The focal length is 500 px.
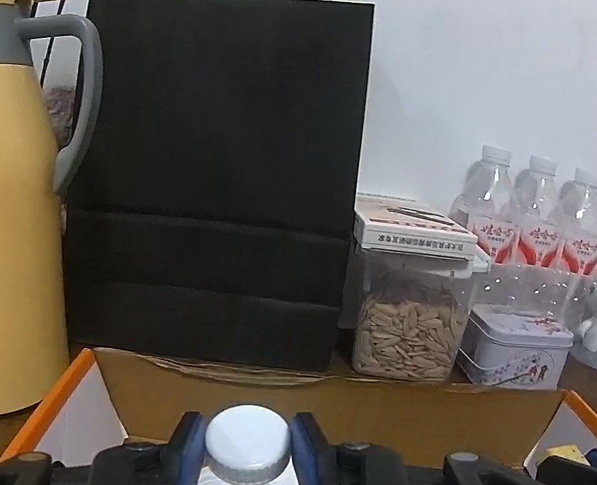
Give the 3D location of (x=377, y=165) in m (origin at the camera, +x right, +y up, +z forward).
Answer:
(0.087, 0.085, 0.532)

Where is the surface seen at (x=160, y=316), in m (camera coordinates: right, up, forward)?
(-0.125, -0.066, 0.434)

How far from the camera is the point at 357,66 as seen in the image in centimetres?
39.0

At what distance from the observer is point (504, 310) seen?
1.600ft

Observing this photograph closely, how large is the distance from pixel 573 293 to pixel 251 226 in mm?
383

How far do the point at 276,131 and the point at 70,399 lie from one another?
0.266 m

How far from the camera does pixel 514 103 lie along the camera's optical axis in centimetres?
51.9

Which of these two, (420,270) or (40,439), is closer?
(40,439)

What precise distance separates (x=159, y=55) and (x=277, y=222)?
179 mm

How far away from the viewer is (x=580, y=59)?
506mm

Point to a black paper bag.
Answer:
(219, 171)

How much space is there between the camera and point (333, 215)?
0.418 metres

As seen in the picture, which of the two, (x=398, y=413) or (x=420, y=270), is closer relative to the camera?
(x=398, y=413)

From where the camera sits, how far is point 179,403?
29.3 cm

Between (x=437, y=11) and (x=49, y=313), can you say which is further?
(x=437, y=11)

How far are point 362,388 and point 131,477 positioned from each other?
22.8cm

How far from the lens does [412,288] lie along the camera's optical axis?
0.428 metres

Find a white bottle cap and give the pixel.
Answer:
(245,451)

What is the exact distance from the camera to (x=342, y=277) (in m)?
0.427
